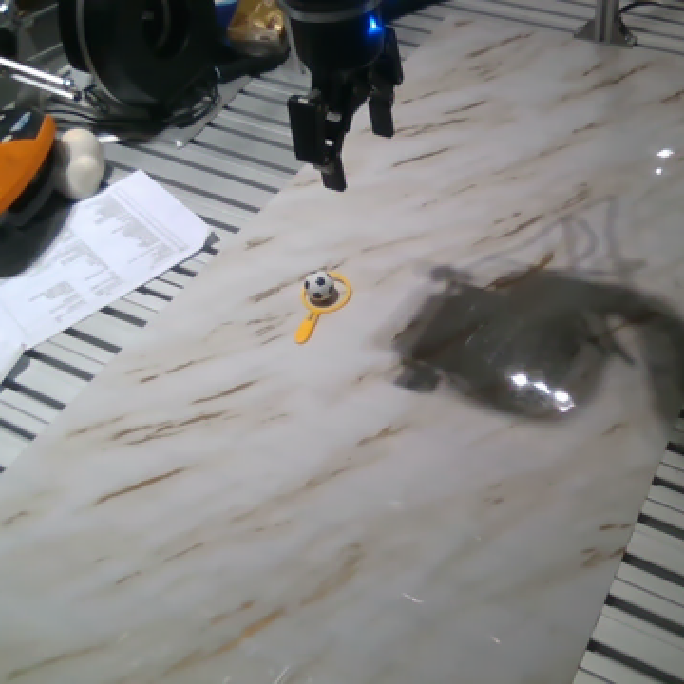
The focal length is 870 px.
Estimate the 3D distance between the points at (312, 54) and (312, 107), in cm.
4.4
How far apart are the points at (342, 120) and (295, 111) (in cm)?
4.6
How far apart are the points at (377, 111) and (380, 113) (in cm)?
0.4
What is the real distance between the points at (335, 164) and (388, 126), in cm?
9.4
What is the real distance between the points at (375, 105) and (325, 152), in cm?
10.9
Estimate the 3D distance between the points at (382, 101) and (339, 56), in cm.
11.9
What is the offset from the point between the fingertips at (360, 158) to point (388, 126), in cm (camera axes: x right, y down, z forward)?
2.6, -3.4, 1.4
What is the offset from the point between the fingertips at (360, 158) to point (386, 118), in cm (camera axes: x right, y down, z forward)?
2.5, -4.0, 0.8
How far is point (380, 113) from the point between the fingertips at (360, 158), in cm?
5.0
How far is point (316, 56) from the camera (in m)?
0.722
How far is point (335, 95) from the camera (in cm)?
74.9
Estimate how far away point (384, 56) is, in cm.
81.4
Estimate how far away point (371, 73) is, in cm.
77.4
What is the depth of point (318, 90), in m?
0.742
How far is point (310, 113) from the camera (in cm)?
72.6
